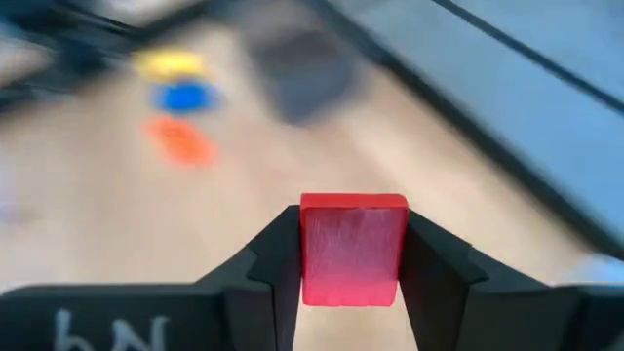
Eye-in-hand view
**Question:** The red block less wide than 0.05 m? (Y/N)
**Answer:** Y

